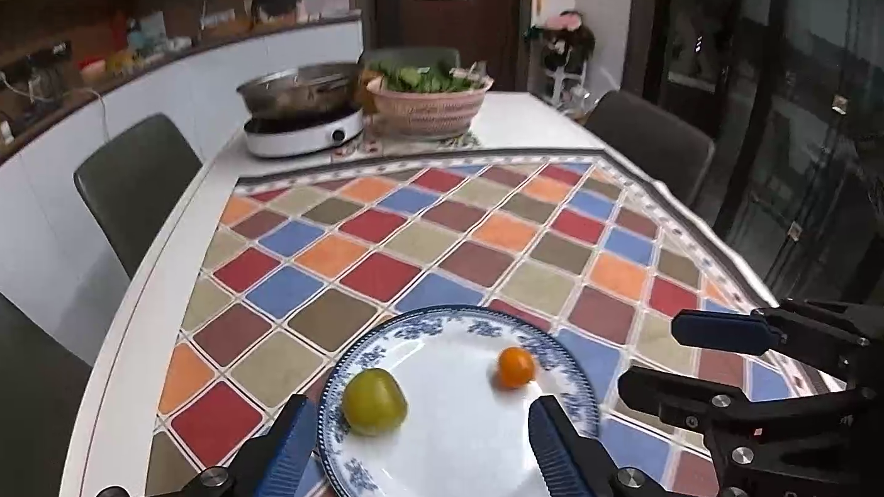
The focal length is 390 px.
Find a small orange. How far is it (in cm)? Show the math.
Position in the image: (515, 367)
Endpoints: (516, 346), (516, 387)
Apparent span = 387 - 346 = 41 px
True span ≈ 3.3 cm
Distance = focal length × true span / apparent span = 390 × 3.3 / 41 = 31.4 cm
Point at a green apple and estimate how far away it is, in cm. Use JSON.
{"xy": [374, 402], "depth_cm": 25.6}
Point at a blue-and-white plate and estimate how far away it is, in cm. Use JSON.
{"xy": [445, 316], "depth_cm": 35.3}
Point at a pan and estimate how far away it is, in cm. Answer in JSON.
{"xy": [301, 94], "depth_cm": 59.1}
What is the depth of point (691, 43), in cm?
164.8
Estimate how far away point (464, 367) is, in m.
0.32
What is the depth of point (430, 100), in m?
0.61
